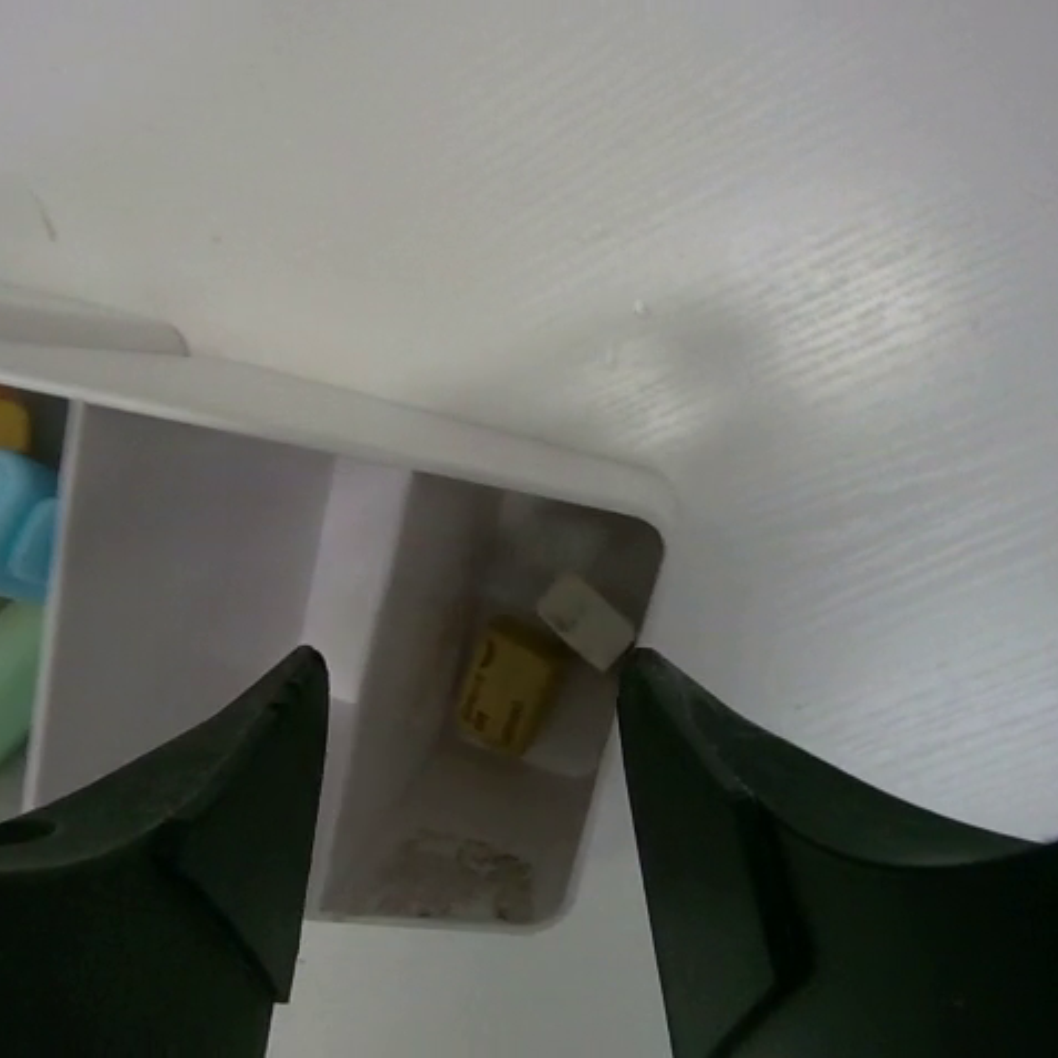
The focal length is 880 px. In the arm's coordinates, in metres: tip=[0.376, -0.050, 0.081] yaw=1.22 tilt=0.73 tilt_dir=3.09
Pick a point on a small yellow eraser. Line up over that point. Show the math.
Small yellow eraser: pixel (515, 670)
Going straight down, the gripper lands at: (564, 568)
Gap right in the picture ~ -0.009 m
Gap up in the picture ~ -0.024 m
Picture right, in the arm's axes = (cos(yaw), sin(yaw)) = (cos(1.22), sin(1.22)) = (0.344, 0.939)
Picture up, in the arm's axes = (-sin(yaw), cos(yaw)) = (-0.939, 0.344)
Move = gap right * picture right + gap up * picture up = -0.009 * (0.344, 0.939) + (-0.024) * (-0.939, 0.344) = (0.019, -0.017) m
Target = tip + move = (0.376, -0.050) + (0.019, -0.017) = (0.395, -0.067) m
Length of the move = sqrt(0.019**2 + (-0.017)**2) = 0.025 m
Lined up before the move (within 0.02 m)? 0.025 >= 0.02, so no
